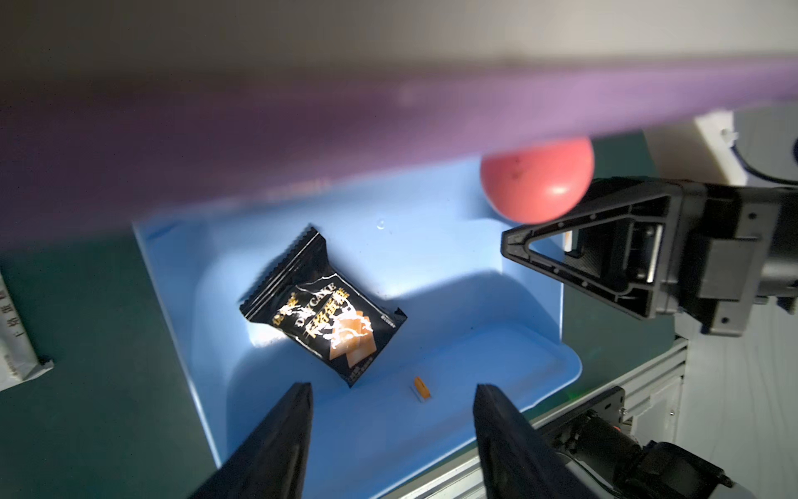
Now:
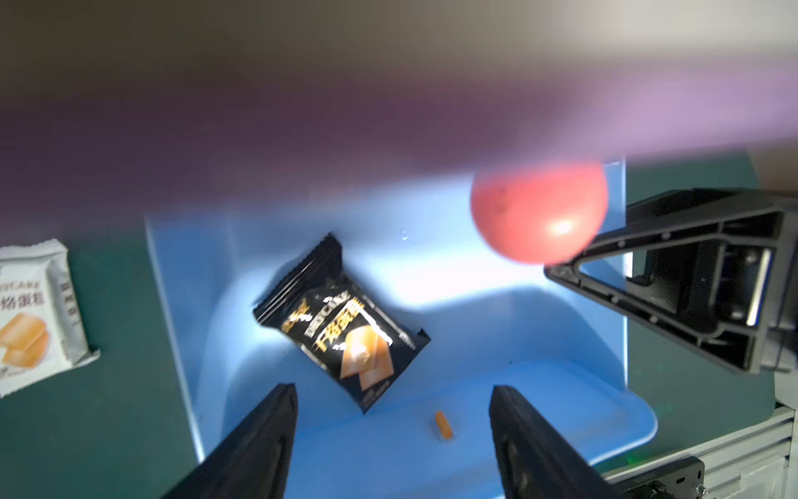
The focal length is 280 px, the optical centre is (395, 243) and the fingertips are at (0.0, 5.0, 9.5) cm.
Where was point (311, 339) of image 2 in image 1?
[301, 328]
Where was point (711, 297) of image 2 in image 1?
[624, 263]
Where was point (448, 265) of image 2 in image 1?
[422, 246]
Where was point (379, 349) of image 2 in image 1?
[363, 330]
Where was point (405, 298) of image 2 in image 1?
[385, 284]
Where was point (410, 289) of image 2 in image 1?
[389, 275]
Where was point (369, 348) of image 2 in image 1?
[354, 331]
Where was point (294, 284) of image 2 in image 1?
[281, 279]
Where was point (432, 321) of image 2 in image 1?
[408, 301]
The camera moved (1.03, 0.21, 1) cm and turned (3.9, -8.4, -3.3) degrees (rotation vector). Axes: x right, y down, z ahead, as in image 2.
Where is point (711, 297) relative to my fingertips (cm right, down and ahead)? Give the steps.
Same point in image 1: (624, 263)
Lens distortion: small
Without the rotation = (624, 263) rotated by (-3.9, 8.4, 3.3) degrees = (703, 303)
Disparity in x = 703 - 711 = -8 px, too small to triangulate
Depth by eye ~ 11.2 cm
Right of the camera ~ 12.7 cm
Down from the camera ~ 2.0 cm
From the fingertips = (right, down, depth) - fingertips = (12.7, 2.0, 11.2) - (0.0, 5.0, 9.5) = (12.7, -3.0, 1.7) cm
Between the fingers? no
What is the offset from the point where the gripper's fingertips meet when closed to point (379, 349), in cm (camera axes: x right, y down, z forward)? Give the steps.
Same point in image 1: (363, 330)
Lens distortion: small
Without the rotation = (363, 330) rotated by (-3.9, 8.4, 3.3) degrees = (398, 350)
Disparity in x = 398 - 379 = 19 px
Pixels from centre = 398 - 395 = 3 px
Depth = (focal length * move right - pixels from centre * move ahead) / disparity = (280 * 1.03 - 3 * 1) / 19 = (288.4 - 3) / 19 = 285.4 / 19 = 15.0 cm
Right of the camera ~ -0.9 cm
Down from the camera ~ 5.3 cm
From the fingertips = (right, down, depth) - fingertips = (-0.9, 5.3, 15.0) - (0.0, 5.0, 9.5) = (-0.9, 0.3, 5.5) cm
Between the fingers? no
